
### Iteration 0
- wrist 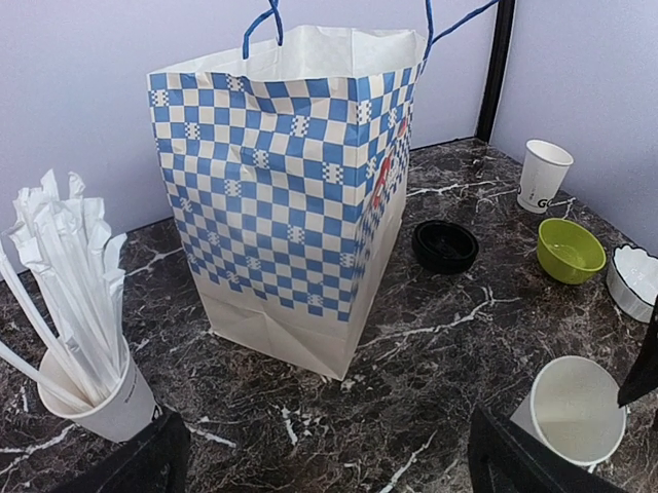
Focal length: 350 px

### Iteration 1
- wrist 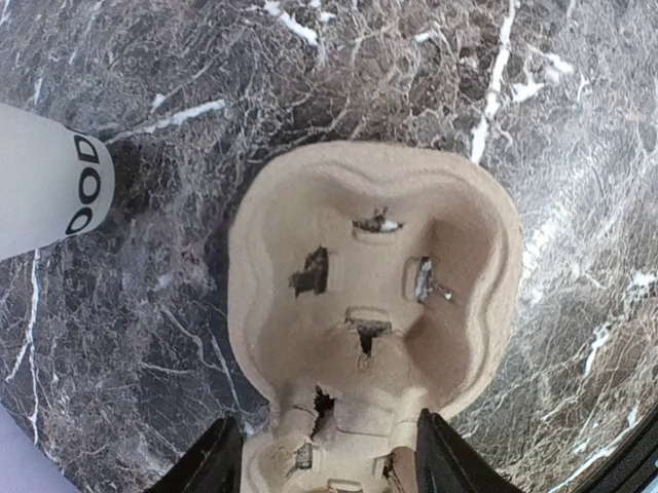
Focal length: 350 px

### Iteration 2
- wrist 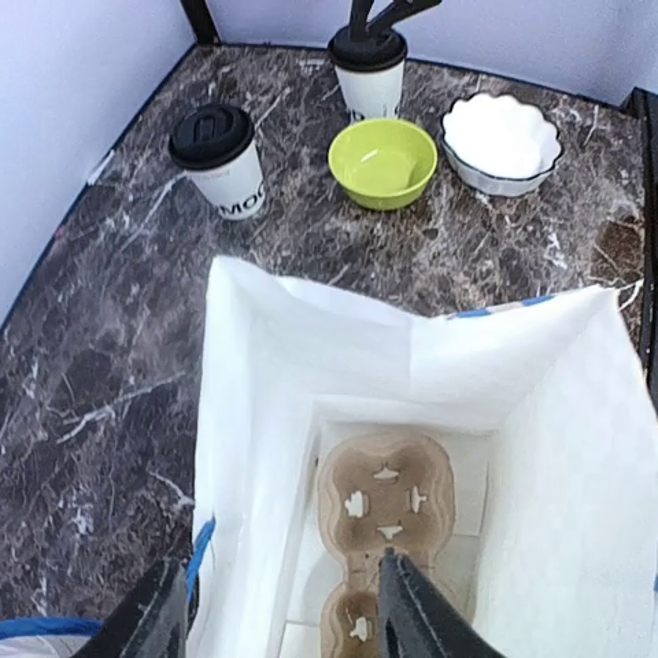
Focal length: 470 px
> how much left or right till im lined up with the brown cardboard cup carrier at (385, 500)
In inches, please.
right 3.6
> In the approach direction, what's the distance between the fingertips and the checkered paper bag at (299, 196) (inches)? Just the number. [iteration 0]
5.5
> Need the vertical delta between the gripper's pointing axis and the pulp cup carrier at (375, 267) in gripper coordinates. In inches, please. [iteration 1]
up 0.5
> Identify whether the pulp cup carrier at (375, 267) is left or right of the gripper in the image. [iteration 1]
right
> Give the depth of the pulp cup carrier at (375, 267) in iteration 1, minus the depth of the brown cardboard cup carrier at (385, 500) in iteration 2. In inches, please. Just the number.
-8.0
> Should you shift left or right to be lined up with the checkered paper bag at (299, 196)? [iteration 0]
left
